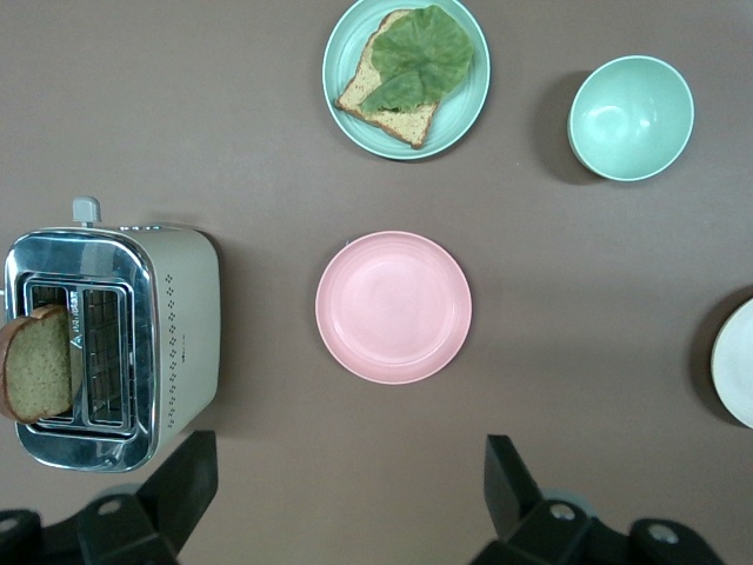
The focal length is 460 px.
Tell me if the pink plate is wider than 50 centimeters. no
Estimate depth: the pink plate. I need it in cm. 60.4 centimeters
